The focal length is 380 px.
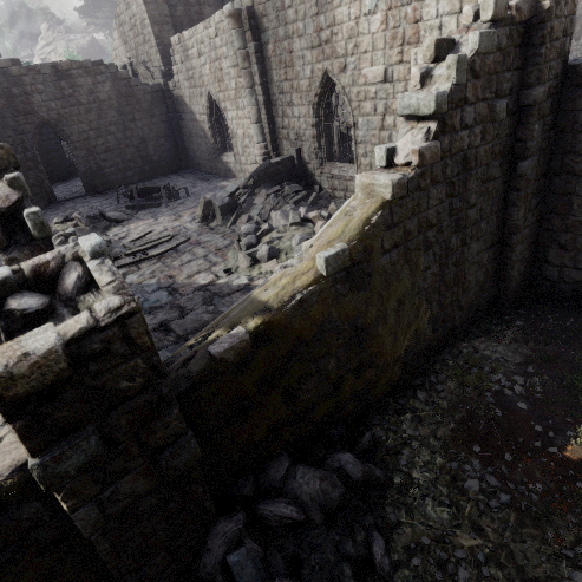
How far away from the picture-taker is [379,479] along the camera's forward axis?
6.32 m

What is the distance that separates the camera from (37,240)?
193 inches

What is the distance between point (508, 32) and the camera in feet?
21.6

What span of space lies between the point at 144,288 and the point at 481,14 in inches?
359

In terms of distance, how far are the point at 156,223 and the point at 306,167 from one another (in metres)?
6.13

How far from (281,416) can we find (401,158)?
187 inches

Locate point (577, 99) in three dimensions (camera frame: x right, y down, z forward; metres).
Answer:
(6.14, -4.11, 7.80)

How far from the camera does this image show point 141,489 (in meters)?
4.46

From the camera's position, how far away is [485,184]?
7852 millimetres

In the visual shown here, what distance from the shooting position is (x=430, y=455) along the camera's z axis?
6.81 metres

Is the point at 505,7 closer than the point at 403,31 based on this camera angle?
Yes

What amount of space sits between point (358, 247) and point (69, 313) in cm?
414

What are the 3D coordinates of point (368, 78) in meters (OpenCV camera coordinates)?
(2.21, -6.05, 10.26)

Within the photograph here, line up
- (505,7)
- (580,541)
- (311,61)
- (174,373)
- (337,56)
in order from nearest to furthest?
1. (174,373)
2. (580,541)
3. (505,7)
4. (337,56)
5. (311,61)

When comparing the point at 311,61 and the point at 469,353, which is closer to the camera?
the point at 469,353

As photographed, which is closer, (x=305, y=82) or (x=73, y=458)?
(x=73, y=458)

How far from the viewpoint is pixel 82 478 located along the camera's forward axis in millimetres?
3951

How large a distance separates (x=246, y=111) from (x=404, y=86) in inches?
327

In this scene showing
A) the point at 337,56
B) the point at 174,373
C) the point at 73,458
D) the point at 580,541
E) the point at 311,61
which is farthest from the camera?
the point at 311,61

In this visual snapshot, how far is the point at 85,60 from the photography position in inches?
725

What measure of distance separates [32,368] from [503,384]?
8109 mm

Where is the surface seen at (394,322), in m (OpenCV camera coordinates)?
(1.98, 0.57, 7.29)

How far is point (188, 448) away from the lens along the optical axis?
183 inches
